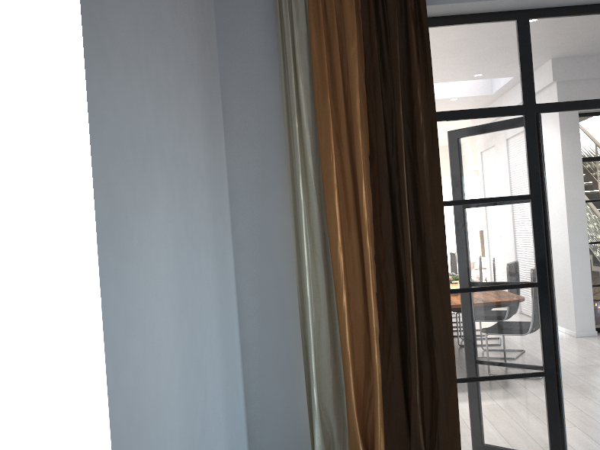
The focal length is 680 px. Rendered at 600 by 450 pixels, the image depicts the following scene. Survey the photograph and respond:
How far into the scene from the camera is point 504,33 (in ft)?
12.9

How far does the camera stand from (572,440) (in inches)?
173

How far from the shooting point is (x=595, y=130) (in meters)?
8.21

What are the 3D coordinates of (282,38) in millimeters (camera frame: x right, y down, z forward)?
(-96, -1021, 3720)

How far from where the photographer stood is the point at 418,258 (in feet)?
11.8

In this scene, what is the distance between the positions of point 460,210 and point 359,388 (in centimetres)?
118

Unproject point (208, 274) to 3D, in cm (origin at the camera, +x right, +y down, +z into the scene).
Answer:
(-39, 21, 290)

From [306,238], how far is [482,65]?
4.83ft

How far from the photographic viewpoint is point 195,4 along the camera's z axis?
10.3ft

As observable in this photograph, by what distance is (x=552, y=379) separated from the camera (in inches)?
153

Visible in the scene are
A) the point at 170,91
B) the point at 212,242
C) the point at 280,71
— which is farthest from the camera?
the point at 280,71

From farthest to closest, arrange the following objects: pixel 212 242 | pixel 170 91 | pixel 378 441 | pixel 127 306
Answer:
1. pixel 378 441
2. pixel 212 242
3. pixel 170 91
4. pixel 127 306

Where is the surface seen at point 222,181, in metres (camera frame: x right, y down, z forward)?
(-0.40, -0.23, 3.56)

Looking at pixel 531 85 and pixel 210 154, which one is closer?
pixel 210 154

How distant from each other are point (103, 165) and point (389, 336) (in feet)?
7.65

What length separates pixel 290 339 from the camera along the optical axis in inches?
147

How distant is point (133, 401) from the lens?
5.54 feet

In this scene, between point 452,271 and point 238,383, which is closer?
point 238,383

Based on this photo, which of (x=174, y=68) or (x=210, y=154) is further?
(x=210, y=154)

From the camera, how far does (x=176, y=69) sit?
2.57 meters

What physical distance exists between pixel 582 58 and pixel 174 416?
124 inches

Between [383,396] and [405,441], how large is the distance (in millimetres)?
259

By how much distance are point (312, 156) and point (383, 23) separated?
81cm
